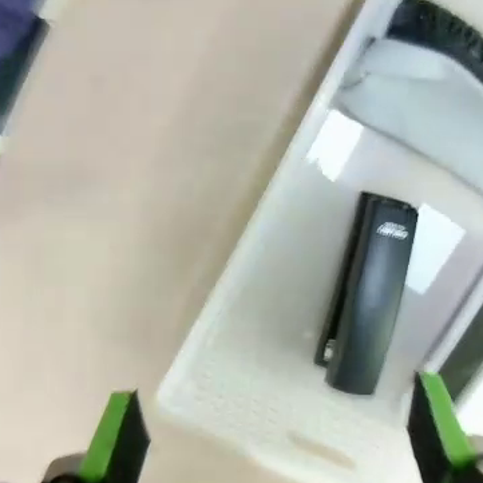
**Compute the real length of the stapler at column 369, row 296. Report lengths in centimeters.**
12.3

